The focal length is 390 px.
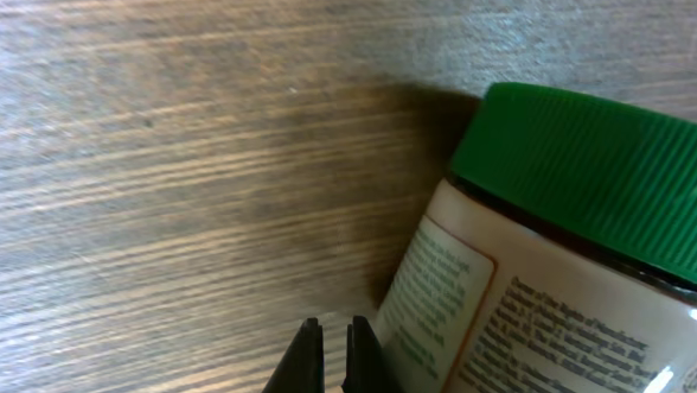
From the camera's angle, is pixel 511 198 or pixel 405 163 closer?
pixel 511 198

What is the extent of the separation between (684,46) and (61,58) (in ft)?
0.589

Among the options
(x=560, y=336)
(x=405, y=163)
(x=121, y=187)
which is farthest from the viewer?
(x=405, y=163)

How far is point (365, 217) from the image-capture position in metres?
0.116

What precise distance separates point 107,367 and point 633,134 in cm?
13.8

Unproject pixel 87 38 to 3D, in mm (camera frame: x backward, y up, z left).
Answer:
(-81, 34, 56)

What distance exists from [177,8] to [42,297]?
80mm

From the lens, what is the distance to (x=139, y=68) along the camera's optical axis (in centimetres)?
8.5

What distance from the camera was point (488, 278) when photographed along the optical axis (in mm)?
74

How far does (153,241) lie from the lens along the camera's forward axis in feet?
0.327

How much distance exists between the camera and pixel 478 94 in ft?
0.370

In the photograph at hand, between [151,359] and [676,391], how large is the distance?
0.125 metres

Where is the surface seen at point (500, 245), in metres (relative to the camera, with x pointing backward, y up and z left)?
(-0.073, -0.009, -0.029)

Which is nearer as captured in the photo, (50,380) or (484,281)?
(484,281)

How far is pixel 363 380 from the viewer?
0.064 meters

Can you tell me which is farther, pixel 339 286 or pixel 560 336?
pixel 339 286

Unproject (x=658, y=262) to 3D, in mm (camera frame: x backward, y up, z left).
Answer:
(-62, -11, -49)

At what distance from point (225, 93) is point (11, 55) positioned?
0.043 m

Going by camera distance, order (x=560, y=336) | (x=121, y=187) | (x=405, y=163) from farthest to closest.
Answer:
1. (x=405, y=163)
2. (x=121, y=187)
3. (x=560, y=336)

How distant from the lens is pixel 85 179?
0.090 m

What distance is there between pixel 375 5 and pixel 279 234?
6.5cm

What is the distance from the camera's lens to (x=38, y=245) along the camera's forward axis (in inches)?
3.60

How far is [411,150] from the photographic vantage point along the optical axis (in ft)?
0.369
